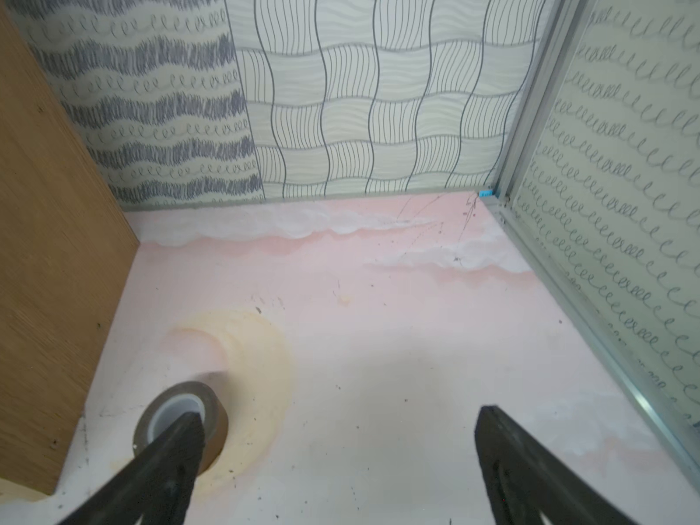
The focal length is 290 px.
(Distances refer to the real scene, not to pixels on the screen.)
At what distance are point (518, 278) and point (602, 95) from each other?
0.212 metres

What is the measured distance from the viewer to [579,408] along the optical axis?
0.242 metres

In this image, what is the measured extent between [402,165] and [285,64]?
0.704ft

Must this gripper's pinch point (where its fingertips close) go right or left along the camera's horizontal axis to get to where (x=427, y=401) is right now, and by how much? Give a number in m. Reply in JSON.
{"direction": "right", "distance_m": 0.066}

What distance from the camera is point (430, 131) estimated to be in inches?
17.34

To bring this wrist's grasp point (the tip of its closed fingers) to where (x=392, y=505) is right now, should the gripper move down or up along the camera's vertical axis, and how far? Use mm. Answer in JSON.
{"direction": "down", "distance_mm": 100}

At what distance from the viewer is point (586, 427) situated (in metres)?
0.233

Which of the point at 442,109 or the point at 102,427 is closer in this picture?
the point at 102,427

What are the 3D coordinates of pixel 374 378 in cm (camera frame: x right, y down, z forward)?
(2.1, 9.3, 25.6)

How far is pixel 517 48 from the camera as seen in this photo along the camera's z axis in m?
0.388

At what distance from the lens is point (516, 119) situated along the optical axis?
1.435 ft

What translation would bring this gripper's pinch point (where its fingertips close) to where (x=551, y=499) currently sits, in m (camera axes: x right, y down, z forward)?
(0.046, -0.002, -0.031)

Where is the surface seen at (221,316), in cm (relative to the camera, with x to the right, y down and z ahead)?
(-13.3, 5.1, 29.7)

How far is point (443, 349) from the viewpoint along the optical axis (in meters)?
0.276

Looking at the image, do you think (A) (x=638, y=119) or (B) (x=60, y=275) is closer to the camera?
(B) (x=60, y=275)

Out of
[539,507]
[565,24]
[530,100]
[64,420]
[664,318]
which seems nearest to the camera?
[539,507]

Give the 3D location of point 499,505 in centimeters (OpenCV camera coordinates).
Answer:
(4.2, 6.3, 8.5)

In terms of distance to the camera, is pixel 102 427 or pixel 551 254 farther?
pixel 551 254

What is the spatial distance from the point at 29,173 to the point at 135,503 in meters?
0.277

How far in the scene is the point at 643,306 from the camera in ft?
1.014

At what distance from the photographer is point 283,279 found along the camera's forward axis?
1.093 feet

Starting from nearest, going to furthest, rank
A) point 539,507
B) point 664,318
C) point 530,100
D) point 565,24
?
point 539,507 → point 664,318 → point 565,24 → point 530,100

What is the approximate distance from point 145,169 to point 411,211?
1.312 ft

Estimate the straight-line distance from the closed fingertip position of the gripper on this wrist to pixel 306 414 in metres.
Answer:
0.156

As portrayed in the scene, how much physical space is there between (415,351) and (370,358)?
42mm

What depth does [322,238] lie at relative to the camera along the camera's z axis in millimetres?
385

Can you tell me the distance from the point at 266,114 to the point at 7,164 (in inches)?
10.53
